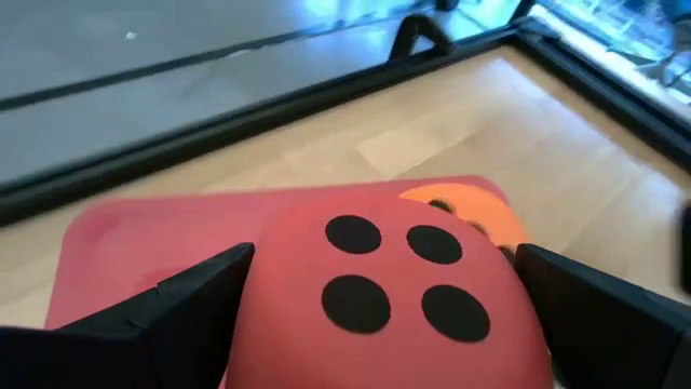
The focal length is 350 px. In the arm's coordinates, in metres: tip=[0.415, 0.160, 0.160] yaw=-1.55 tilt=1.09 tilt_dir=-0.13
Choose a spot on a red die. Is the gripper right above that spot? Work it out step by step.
Red die: at (390, 286)
Going straight down, the gripper lands at: (380, 259)
Gap right in the picture ≈ -0.006 m, ignoring height (the point only appears right of the landing spot because of the viewpoint)
Gap up in the picture ≈ -0.022 m
Picture right, in the arm's axes = (cos(yaw), sin(yaw)) = (cos(-1.55), sin(-1.55)) = (0.021, -1.000)
Picture up, in the arm's axes = (-sin(yaw), cos(yaw)) = (1.000, 0.021)
Move = gap right × picture right + gap up × picture up = -0.006 × (0.021, -1.000) + (-0.022) × (1.000, 0.021) = (-0.022, 0.006) m
Goal = tip + move = (0.415, 0.160) + (-0.022, 0.006) = (0.393, 0.166) m
Distance to move = √((-0.022)² + 0.006²) = 0.023 m
Lined up (within 0.02 m)? 0.023 ≥ 0.02, so no
